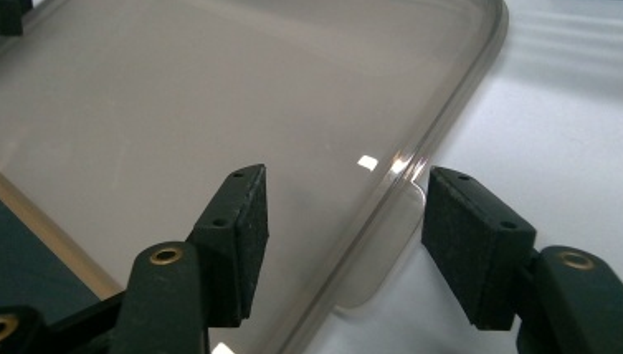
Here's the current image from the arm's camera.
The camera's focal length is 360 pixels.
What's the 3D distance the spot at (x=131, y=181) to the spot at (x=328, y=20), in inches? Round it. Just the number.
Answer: 5
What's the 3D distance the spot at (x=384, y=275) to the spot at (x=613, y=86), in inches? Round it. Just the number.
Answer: 4
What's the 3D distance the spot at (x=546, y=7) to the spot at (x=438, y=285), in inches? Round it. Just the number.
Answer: 5
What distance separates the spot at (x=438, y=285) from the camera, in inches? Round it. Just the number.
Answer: 4
